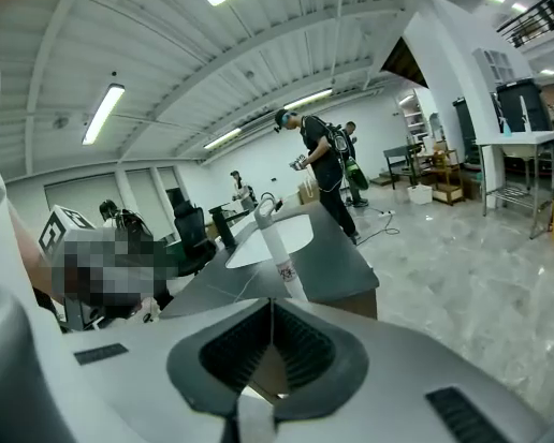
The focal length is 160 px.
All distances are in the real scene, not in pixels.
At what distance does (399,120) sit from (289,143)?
322.0cm

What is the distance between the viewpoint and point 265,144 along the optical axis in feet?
14.842

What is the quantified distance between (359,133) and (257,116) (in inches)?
109.62

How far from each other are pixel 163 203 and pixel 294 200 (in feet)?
11.271

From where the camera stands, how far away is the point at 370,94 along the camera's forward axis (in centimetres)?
344.2

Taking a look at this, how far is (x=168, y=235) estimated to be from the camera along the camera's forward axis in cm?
362.1

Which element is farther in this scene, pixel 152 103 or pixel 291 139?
pixel 291 139

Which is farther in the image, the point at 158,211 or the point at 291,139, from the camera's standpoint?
the point at 291,139

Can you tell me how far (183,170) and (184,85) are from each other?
9.473 ft

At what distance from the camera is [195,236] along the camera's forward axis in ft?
6.078

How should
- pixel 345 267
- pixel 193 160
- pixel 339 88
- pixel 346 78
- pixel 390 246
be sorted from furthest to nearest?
pixel 193 160 → pixel 339 88 → pixel 346 78 → pixel 390 246 → pixel 345 267

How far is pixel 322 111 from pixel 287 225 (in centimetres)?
454.6

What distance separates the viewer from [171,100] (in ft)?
6.086

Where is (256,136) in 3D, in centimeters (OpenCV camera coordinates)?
(-58.9, -240.6, 426.4)

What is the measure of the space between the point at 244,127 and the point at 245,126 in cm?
4.0

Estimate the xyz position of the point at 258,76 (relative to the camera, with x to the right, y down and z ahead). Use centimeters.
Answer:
(-32.7, -259.4, 231.8)

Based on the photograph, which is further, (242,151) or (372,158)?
(242,151)

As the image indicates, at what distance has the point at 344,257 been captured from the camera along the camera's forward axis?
0.314 metres

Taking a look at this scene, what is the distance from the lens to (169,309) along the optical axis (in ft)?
1.091

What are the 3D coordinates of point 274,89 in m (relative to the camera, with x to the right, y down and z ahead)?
(-0.048, -2.832, 2.910)

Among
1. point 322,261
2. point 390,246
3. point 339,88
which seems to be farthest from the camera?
point 339,88

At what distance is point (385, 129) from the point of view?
11.813ft

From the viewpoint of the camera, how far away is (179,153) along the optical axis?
378.3cm
